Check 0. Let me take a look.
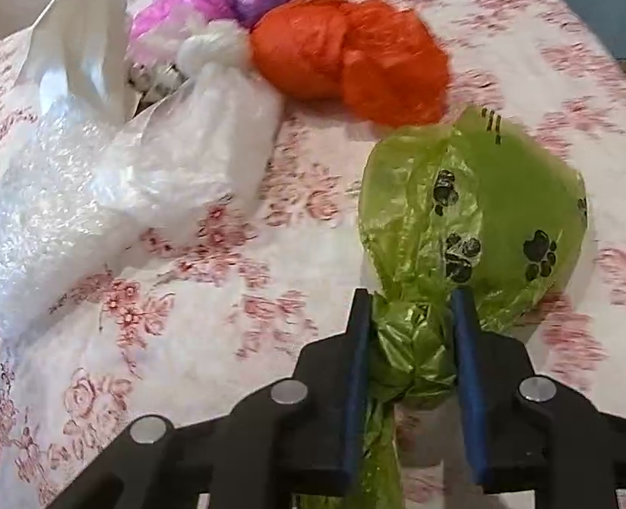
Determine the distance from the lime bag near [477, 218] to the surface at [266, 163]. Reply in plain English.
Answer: approx 11.0 cm
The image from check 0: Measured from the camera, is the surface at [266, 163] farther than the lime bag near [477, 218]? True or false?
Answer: true
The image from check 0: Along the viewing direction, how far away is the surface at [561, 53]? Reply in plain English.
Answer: I'd estimate 22.5 cm.
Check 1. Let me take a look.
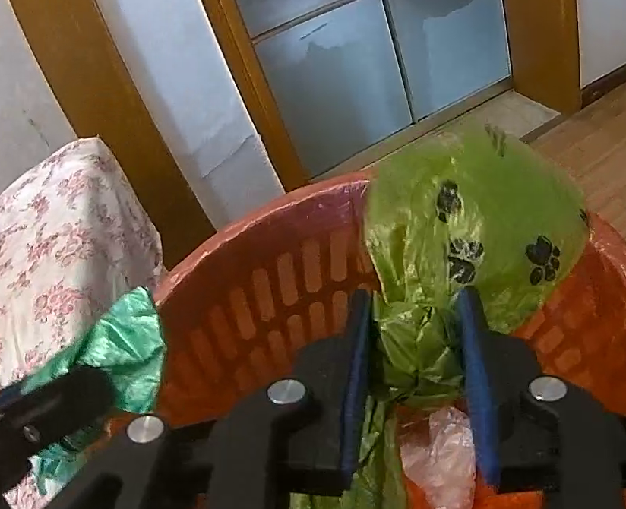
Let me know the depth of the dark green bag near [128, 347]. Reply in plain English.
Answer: I'd say 15.8 cm.
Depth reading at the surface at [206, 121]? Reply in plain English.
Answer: Its depth is about 98.0 cm.
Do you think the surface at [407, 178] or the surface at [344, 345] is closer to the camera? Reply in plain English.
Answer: I'd say the surface at [344, 345].
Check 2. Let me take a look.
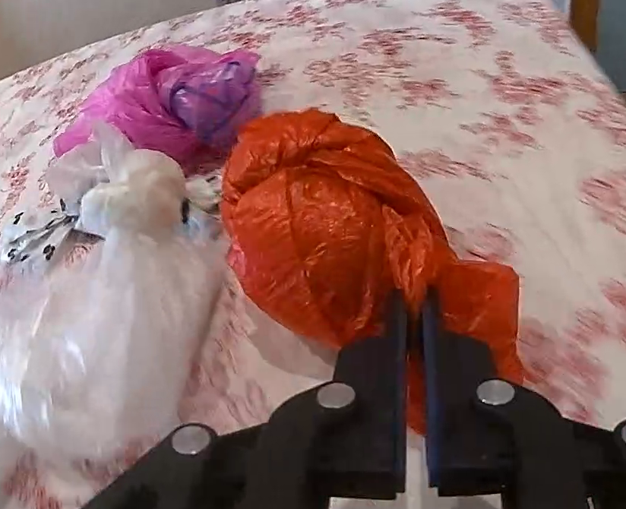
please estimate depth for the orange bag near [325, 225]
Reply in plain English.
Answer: About 12.3 cm from the camera.
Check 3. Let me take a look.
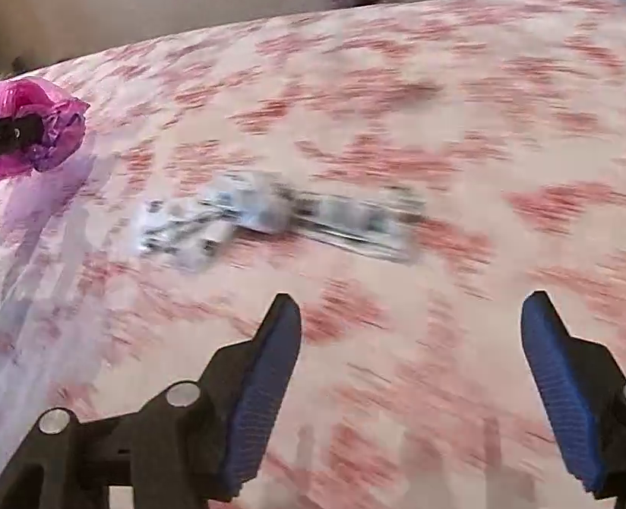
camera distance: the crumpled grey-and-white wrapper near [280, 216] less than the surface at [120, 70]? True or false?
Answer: true
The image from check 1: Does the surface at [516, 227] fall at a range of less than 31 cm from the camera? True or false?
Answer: true
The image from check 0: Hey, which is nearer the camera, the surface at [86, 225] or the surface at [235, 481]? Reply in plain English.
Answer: The surface at [235, 481] is closer to the camera.
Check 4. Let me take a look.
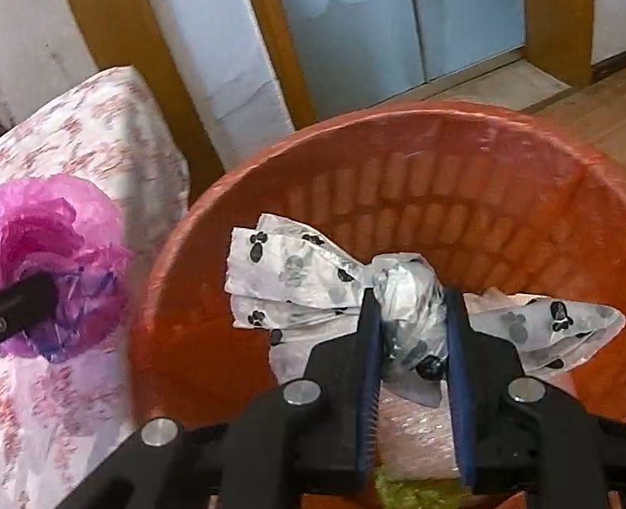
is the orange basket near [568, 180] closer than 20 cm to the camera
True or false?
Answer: false
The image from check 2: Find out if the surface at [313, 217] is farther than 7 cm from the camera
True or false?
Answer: true
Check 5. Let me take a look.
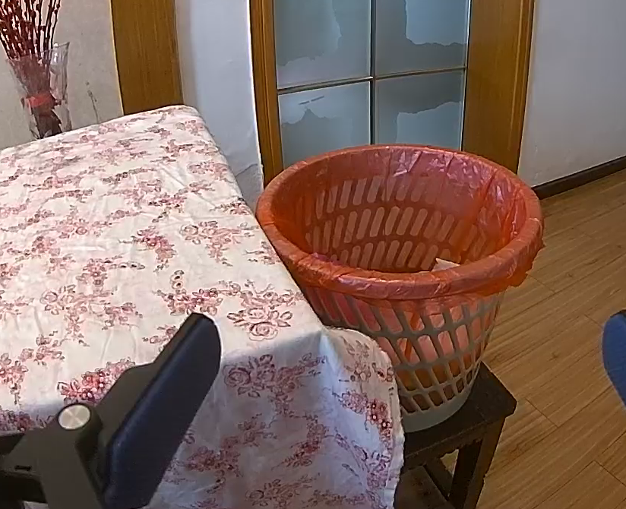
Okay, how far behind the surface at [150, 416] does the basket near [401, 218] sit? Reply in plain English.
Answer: The basket near [401, 218] is 51.5 cm farther back.
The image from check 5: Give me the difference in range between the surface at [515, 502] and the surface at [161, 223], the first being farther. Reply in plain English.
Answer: 40.9 cm more distance.
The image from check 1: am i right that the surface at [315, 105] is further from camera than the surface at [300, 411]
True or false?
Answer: true
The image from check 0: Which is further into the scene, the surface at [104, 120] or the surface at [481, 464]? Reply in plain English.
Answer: Looks like the surface at [104, 120].
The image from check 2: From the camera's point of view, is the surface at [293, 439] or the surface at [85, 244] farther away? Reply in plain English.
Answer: I think the surface at [85, 244].
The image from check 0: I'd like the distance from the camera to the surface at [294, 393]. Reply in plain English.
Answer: Its depth is about 8.3 cm.
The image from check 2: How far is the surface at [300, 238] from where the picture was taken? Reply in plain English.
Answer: Roughly 12.3 cm from the viewpoint.
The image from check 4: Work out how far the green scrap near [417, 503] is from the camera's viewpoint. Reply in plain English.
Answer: About 29.4 cm from the camera.
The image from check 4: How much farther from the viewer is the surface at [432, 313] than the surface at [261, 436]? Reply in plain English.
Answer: Looks like 4.0 cm.
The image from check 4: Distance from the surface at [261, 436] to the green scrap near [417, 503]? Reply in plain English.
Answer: My estimate is 27.8 cm.
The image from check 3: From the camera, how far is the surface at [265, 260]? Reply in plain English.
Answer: The camera is 22.8 cm from the surface at [265, 260].
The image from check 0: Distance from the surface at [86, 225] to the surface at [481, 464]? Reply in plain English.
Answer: ~17.3 cm
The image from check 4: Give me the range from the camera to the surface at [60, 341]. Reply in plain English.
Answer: Close to 17.3 cm.
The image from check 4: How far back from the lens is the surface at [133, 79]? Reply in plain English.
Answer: 48.7 cm, roughly.
